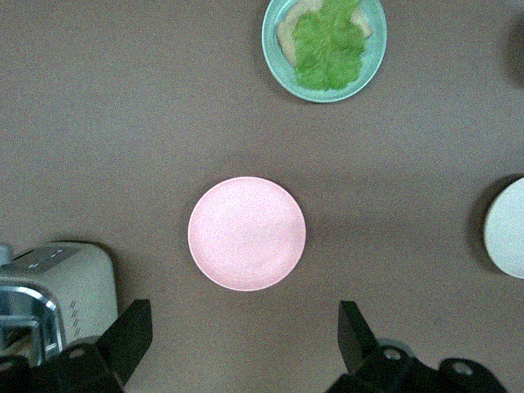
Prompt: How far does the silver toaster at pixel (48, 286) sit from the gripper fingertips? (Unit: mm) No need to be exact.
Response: 350

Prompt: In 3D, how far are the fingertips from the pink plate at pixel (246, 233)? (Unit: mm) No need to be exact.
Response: 394

